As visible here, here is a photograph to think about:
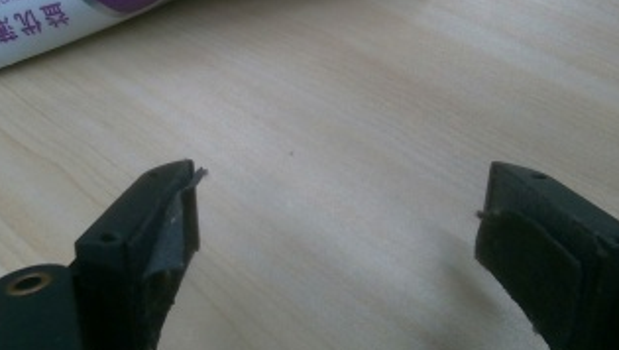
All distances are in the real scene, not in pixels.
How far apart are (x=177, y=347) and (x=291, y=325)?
31 millimetres

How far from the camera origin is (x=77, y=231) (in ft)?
0.425

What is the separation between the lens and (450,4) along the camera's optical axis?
6.13 inches

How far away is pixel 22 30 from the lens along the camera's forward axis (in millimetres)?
143

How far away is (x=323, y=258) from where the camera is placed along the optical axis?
0.121m

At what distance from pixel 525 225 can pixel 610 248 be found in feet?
0.054

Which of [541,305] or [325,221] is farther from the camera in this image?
[325,221]

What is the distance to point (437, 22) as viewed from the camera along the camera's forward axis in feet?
0.501

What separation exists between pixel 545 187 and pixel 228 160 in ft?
0.295

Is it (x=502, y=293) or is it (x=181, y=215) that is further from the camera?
(x=502, y=293)

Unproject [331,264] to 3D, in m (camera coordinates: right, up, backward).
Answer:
(0.006, -0.025, -0.120)

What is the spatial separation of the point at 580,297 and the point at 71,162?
0.144m

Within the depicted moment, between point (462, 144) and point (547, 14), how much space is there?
63 mm

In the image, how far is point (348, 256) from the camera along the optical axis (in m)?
0.121

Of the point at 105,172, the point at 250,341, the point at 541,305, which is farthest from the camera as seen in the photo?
the point at 105,172

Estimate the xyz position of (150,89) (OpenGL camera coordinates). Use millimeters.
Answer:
(-57, 31, -151)

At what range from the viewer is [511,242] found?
0.274 feet

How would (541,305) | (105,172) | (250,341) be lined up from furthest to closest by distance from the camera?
1. (105,172)
2. (250,341)
3. (541,305)

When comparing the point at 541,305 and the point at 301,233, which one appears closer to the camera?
the point at 541,305

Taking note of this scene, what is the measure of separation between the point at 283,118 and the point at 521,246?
0.084 m

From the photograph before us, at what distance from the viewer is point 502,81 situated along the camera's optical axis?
0.141m

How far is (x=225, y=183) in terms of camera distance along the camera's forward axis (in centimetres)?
13.3

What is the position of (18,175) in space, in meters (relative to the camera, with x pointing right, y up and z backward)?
(-0.098, 0.000, -0.140)
